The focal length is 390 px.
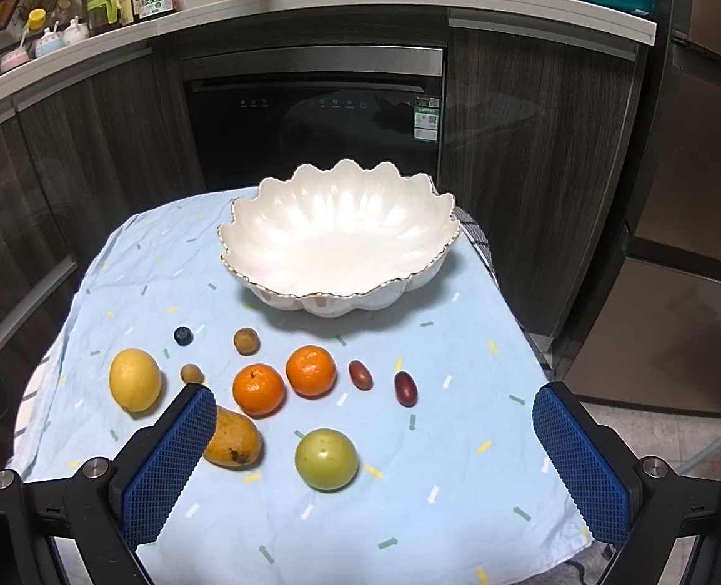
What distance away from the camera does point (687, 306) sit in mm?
522

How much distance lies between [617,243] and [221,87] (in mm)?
835

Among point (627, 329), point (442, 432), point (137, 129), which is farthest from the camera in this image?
point (137, 129)

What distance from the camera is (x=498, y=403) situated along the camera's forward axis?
31.9 centimetres

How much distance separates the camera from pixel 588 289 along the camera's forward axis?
0.693 metres

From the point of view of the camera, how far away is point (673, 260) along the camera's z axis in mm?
493

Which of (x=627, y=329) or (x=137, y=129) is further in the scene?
(x=137, y=129)

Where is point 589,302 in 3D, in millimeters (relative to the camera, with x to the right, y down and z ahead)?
(457, 25, 676)

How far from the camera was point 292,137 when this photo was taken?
73.2 centimetres

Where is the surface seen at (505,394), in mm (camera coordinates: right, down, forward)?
(130, 94, 325)

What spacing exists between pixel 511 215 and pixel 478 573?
618 mm

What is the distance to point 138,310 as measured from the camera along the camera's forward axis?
0.426 meters

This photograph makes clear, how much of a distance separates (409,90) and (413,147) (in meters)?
0.108

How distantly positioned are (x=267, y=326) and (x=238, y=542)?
9.01 inches

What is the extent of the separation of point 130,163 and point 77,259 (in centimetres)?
23.8

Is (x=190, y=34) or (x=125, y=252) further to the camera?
(x=190, y=34)

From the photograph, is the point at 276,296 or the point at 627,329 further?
the point at 627,329

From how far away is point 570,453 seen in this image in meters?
0.080

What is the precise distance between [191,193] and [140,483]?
0.985 m

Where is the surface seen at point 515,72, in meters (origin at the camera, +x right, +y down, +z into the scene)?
(0.244, -0.346, 0.503)

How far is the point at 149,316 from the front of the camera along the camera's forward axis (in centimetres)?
41.9

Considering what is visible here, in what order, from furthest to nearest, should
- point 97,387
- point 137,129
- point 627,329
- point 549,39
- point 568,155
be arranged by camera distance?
point 137,129
point 627,329
point 568,155
point 549,39
point 97,387

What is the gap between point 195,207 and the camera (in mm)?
599
